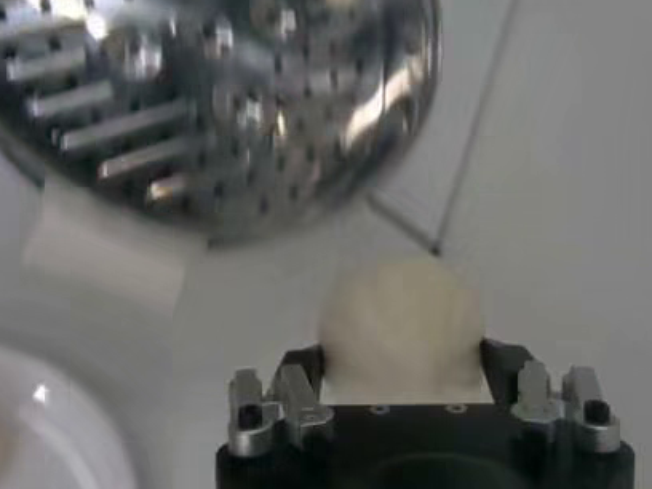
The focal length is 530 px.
depth of the spot at pixel (473,127)
I need it in mm. roughly 644 millimeters
Estimate the camera's range to the spot at pixel (272,187). I need it in mm. roughly 392 millimeters
Depth reading at the spot at pixel (510,109) (mm)? roughly 626 millimeters
Estimate how far from the lens the spot at pixel (646,203) is. I need it in mm. roughly 700 millimeters
